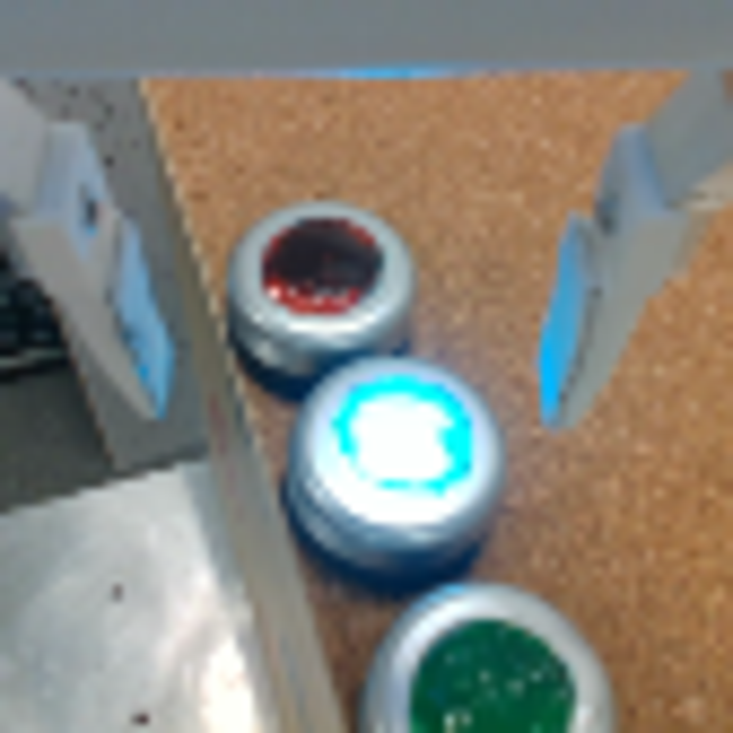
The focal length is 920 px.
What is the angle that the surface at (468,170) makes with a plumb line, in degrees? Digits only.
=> 90
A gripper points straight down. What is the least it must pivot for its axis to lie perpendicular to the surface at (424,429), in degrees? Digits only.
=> 3
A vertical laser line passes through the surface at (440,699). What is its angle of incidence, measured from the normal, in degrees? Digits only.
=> 15
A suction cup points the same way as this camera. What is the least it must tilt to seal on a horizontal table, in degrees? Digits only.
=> 35
